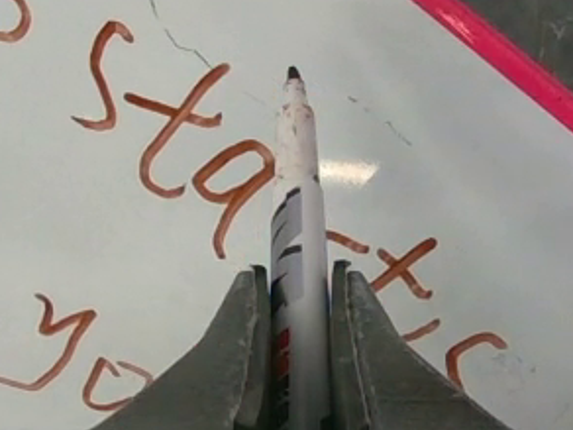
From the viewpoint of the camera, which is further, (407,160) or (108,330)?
(108,330)

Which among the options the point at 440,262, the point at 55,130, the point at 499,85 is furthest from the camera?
the point at 55,130

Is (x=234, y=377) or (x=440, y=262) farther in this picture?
(x=440, y=262)

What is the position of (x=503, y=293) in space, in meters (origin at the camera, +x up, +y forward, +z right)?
(-0.020, 0.218, 0.056)

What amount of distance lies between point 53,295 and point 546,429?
0.540 feet

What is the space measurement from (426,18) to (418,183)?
0.042m

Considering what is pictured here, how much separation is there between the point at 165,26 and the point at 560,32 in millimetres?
247

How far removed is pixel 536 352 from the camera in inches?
8.75

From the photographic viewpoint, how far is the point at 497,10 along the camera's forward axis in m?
0.402

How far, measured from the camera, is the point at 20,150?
0.264 metres

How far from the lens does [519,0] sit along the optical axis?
40.2cm

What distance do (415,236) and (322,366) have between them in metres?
0.123

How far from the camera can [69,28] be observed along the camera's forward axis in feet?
0.767

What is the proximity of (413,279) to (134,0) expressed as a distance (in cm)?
10.4

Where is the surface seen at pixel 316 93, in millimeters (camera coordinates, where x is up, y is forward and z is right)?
(31, 212, 8)

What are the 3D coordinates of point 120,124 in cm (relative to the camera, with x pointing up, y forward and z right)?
(2.6, 24.3, -4.7)

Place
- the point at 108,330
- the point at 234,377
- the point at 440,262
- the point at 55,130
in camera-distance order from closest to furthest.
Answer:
the point at 234,377 < the point at 440,262 < the point at 55,130 < the point at 108,330

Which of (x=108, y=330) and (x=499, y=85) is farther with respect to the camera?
(x=108, y=330)

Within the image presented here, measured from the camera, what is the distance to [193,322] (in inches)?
10.64

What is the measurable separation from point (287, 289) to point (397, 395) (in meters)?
0.043

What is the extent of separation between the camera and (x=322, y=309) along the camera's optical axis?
12.0 cm

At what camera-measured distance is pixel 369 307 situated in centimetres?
12.0

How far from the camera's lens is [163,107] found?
23.3cm
